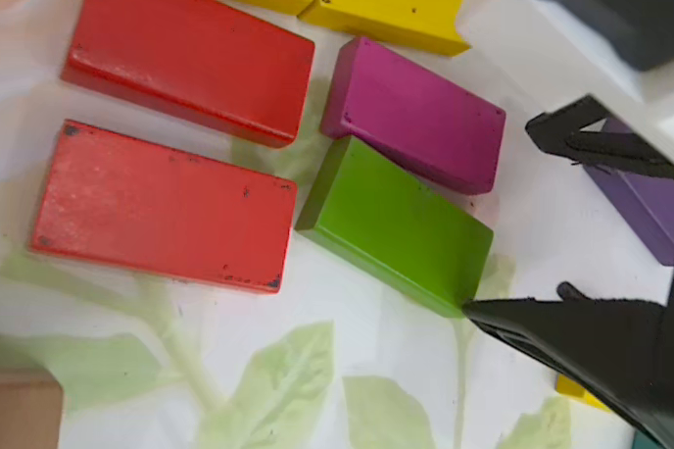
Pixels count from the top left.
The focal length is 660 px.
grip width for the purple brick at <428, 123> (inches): 1.2
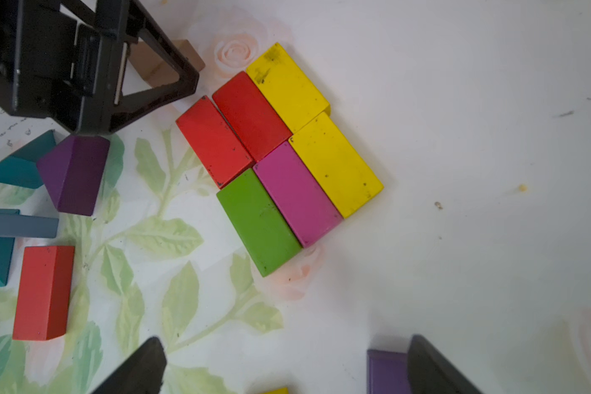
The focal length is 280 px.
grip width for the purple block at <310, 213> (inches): 1.1
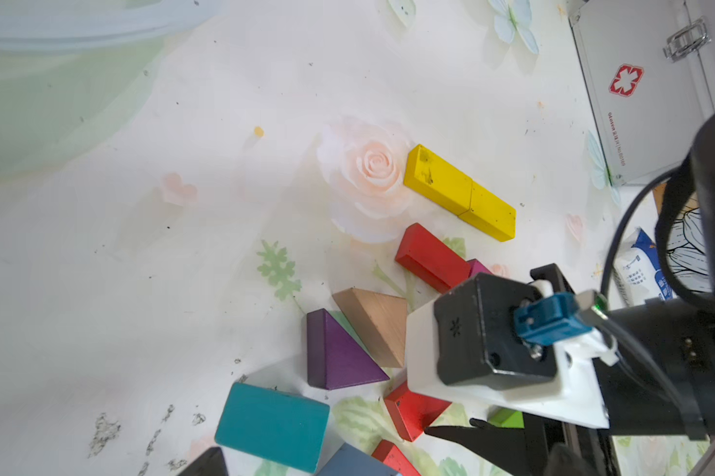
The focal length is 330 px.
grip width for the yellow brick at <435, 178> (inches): 1.3
